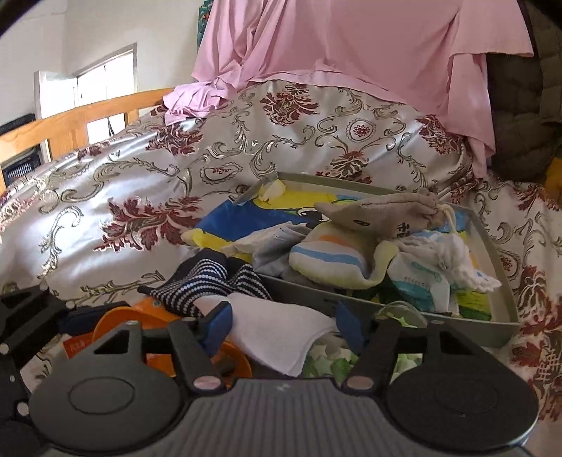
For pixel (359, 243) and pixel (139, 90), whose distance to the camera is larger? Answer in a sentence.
The more distant is pixel (139, 90).

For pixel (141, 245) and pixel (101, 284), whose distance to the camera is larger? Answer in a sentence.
The more distant is pixel (141, 245).

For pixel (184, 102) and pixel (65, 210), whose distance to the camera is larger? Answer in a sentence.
The more distant is pixel (184, 102).

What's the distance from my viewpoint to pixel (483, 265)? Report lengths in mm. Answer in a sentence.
Pixel (483, 265) sits about 263 mm away.

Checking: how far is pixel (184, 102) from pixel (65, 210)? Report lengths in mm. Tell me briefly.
Looks like 568 mm.

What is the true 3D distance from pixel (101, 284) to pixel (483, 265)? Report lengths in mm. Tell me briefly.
Best guess: 459 mm.

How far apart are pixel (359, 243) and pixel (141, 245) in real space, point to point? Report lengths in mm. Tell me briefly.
Best guess: 252 mm.

